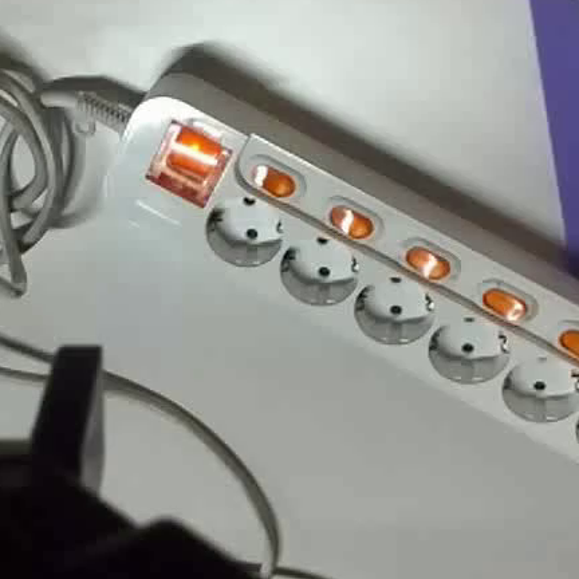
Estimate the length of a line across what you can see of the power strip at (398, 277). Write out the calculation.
Real size ≈ 8.2 cm
Edge pixels: (364, 347), (437, 201)
Size in pixels = sqrt((437 - 364)^2 + (347 - 201)^2) = 163 px
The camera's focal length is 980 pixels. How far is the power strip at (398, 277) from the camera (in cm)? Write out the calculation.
Depth = focal length * real size / size in pixels = 980 * 8.2 / 163 = 49.3 cm
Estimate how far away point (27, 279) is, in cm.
58.2
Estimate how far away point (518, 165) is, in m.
0.476
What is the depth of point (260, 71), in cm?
48.5
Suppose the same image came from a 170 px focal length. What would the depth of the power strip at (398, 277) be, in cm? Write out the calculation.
Depth = focal length * real size / size in pixels = 170 * 8.2 / 163 = 8.6 cm
